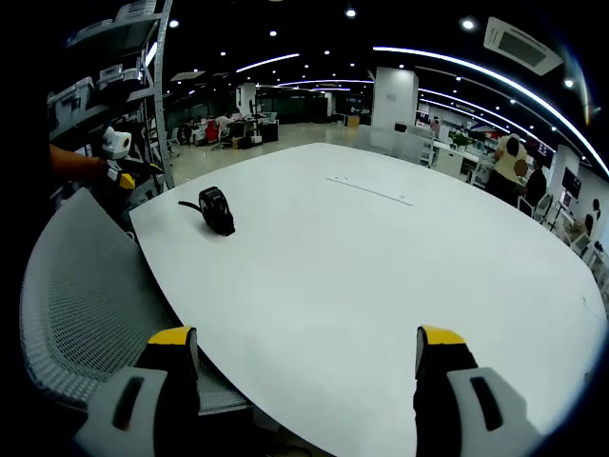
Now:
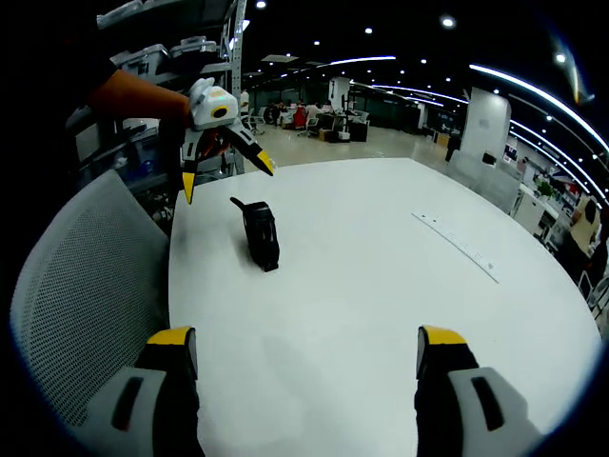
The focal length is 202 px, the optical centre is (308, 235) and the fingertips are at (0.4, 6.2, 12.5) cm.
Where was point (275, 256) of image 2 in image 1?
[231, 223]
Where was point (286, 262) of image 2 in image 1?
[239, 227]
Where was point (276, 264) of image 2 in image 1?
[233, 228]
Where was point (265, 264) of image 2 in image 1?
[225, 231]
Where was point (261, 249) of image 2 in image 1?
[219, 220]
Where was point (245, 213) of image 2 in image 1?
[201, 197]
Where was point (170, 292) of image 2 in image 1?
[155, 274]
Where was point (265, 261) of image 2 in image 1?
[224, 229]
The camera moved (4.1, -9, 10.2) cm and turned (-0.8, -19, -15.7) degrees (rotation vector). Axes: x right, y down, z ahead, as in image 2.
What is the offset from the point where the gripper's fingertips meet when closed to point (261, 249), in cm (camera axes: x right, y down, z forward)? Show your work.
In image 1: (219, 220)
Lens distortion: too large to triangulate
Estimated depth ~ 30.7 cm
Right of the camera ~ -7.3 cm
Down from the camera ~ 2.2 cm
Offset = (right, down, depth) - fingertips = (-7.3, 2.2, 30.7) - (0.4, 6.2, 12.5) = (-7.7, -4.0, 18.2) cm
Between the fingers? no
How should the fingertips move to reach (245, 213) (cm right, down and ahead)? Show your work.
In image 1: (201, 197)
Lens distortion: too large to triangulate
Estimated depth ~ 31.8 cm
Right of the camera ~ -10.2 cm
Down from the camera ~ -3.6 cm
Offset = (right, down, depth) - fingertips = (-10.2, -3.6, 31.8) - (0.4, 6.2, 12.5) = (-10.6, -9.8, 19.3) cm
Between the fingers? no
